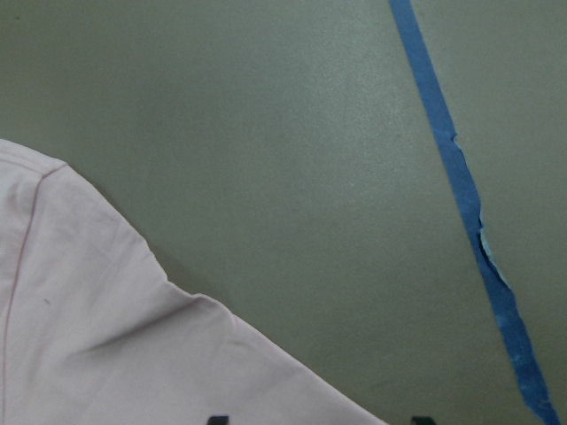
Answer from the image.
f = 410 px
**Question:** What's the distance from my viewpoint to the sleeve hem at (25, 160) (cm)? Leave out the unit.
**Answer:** 22.1

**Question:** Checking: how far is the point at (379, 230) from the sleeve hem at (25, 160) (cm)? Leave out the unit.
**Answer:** 19.0

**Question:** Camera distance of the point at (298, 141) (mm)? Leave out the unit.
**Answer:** 201

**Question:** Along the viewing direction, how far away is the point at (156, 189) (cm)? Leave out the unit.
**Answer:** 20.7

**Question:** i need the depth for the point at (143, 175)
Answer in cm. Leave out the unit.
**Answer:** 21.0

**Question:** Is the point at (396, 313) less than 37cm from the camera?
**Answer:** Yes

